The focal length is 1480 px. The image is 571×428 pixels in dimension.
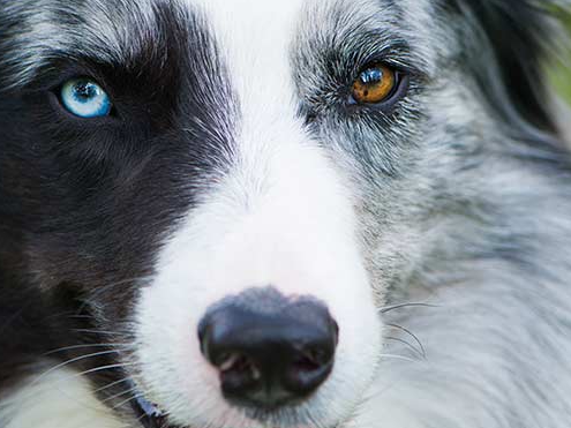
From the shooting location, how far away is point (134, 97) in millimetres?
2697

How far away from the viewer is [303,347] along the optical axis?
91.1 inches

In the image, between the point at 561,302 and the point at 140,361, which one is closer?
the point at 140,361

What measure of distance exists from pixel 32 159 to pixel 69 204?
12 centimetres

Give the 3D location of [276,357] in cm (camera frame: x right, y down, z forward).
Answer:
(-1, 22, 232)

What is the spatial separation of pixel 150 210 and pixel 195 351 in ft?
1.02

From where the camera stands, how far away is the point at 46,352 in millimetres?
2835

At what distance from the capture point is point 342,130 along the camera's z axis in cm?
274

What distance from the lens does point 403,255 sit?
2.84 metres

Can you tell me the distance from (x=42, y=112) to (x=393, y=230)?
0.70 m

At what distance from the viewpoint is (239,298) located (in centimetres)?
230

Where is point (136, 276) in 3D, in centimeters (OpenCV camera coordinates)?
(-26, 11, 255)

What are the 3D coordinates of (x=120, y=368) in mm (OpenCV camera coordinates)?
(-299, 280, 2674)

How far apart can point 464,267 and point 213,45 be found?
74 cm

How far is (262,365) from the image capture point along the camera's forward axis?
2.34 meters

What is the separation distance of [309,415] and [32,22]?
905mm

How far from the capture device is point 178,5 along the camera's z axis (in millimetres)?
2611

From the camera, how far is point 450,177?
2.97 m

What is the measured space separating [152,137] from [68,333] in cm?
42
